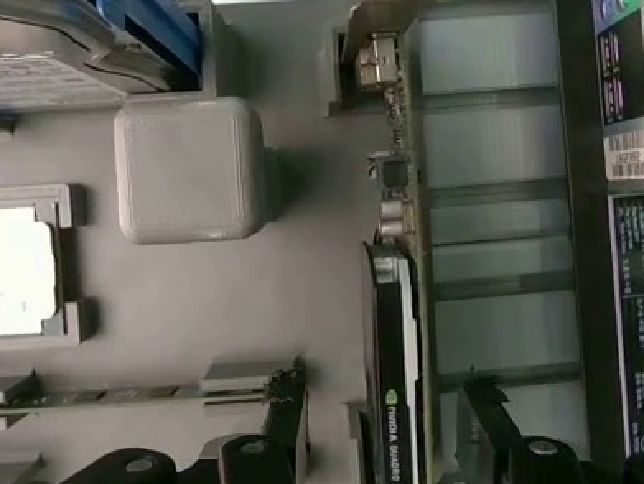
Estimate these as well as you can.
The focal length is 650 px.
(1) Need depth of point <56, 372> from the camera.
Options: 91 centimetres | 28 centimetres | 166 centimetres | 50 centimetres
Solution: 28 centimetres
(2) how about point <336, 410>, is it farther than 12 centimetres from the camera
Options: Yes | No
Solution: Yes
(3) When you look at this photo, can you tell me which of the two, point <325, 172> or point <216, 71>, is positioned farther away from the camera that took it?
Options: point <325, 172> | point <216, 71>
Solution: point <325, 172>
